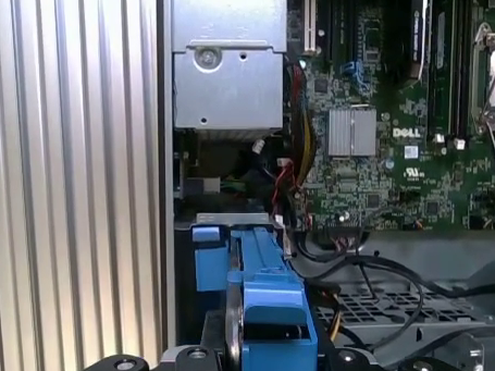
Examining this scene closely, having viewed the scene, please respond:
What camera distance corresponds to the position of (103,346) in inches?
16.54

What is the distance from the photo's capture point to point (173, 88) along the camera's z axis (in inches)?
9.79

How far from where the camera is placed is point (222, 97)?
25.1 centimetres

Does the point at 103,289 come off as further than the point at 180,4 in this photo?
Yes

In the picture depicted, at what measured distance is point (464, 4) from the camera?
0.403 m

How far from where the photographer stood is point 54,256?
414mm

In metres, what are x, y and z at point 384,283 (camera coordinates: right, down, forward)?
(0.136, 0.098, 0.428)

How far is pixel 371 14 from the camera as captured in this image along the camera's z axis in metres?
0.404

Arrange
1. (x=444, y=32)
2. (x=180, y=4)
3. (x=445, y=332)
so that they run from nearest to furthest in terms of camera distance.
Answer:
(x=180, y=4), (x=445, y=332), (x=444, y=32)

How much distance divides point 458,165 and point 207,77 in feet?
0.930

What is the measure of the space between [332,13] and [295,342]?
1.153 feet

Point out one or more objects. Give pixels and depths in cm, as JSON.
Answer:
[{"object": "blue bracket", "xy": [274, 332], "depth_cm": 12.0}]

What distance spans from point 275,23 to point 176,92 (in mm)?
69

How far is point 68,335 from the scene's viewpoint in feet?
1.365

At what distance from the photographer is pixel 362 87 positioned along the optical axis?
0.406m

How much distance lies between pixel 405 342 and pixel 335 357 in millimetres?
252

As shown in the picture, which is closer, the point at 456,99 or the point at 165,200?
the point at 165,200

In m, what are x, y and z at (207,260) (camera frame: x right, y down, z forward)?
(-0.025, 0.046, 0.262)
